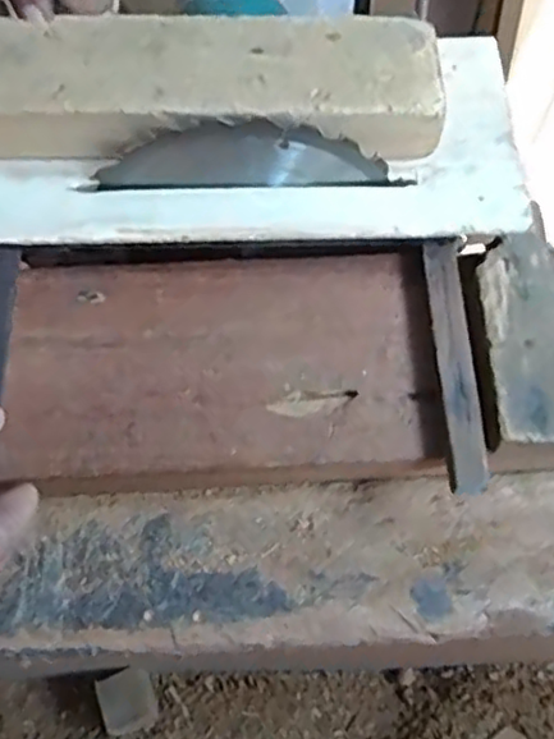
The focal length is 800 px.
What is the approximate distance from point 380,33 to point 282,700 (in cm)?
55.4

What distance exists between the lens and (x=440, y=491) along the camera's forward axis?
39.6 centimetres

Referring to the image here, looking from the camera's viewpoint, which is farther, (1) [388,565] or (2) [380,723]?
(2) [380,723]

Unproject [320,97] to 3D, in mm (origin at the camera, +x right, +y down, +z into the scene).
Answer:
(21, -129, 373)

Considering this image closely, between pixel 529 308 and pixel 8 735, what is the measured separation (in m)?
0.564

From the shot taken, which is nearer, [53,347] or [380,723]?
[53,347]

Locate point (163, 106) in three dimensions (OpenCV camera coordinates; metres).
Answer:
(-0.053, -0.123, 0.371)

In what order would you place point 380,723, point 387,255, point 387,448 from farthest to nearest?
point 380,723 > point 387,255 > point 387,448

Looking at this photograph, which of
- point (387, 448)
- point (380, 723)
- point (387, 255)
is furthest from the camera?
point (380, 723)

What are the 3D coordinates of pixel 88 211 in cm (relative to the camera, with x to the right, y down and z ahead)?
(-9.2, -7.7, 39.0)

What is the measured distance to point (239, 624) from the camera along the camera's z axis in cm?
37.0

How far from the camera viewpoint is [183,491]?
396mm

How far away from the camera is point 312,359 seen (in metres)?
0.385

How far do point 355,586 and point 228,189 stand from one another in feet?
0.655

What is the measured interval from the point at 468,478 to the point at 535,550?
6.4cm

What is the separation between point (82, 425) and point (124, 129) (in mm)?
141

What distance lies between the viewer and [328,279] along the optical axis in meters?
0.403

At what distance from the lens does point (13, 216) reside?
391mm

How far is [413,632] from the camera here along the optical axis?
373 millimetres

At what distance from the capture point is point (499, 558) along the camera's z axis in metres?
0.383

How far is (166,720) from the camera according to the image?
26.94 inches

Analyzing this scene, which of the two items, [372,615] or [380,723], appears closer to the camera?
[372,615]

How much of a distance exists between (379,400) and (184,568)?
11.9 centimetres
